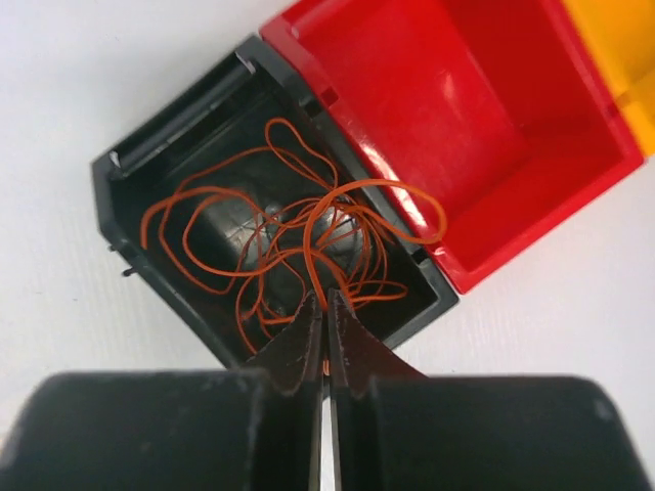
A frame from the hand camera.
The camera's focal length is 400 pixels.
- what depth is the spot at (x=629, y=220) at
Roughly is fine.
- Around 295 millimetres.
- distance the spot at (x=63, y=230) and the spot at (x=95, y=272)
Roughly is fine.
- They're about 33 millimetres apart.
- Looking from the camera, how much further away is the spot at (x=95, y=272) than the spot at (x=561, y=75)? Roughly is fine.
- 64 millimetres more distance.
